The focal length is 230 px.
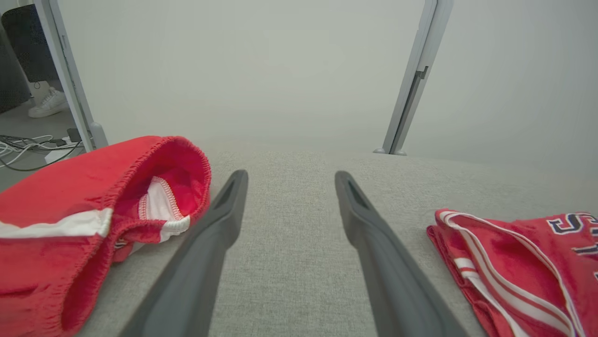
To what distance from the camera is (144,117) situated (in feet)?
2.441

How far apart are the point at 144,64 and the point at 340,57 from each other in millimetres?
566

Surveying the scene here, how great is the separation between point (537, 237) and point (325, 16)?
59.5 centimetres

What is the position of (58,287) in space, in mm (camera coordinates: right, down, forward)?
(-162, 84, 146)

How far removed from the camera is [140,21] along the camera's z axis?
597mm

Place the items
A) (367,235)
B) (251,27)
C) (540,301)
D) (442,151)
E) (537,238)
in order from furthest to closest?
(442,151) → (251,27) → (537,238) → (540,301) → (367,235)

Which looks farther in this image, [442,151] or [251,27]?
[442,151]

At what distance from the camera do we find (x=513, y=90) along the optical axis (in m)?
0.633

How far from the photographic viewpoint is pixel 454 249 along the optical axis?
21.9 cm

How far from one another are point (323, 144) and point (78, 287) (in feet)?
2.165

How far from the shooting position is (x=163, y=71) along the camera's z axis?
66.4cm

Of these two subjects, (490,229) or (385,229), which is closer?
(385,229)

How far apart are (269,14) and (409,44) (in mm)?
374

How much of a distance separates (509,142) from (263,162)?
2.662 ft

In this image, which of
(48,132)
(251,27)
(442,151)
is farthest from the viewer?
(48,132)

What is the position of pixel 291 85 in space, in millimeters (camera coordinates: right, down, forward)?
(-18, -225, 668)

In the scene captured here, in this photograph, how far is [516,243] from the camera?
20.8cm

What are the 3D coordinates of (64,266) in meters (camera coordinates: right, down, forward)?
(-0.176, 0.078, 0.164)

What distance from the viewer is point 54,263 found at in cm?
16.9

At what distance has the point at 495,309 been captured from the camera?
17.4 centimetres

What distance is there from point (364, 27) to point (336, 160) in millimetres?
404

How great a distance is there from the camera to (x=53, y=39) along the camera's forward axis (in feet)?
2.082

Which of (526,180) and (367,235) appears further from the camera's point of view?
(526,180)
